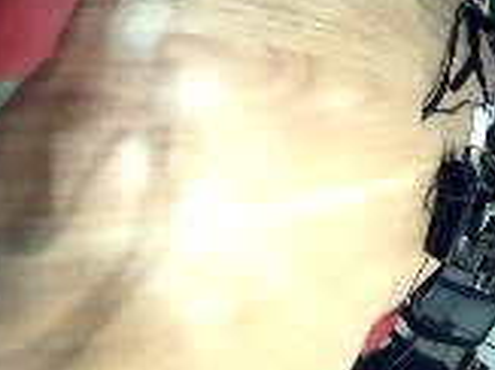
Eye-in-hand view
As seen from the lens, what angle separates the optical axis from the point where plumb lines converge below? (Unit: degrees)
30 degrees.
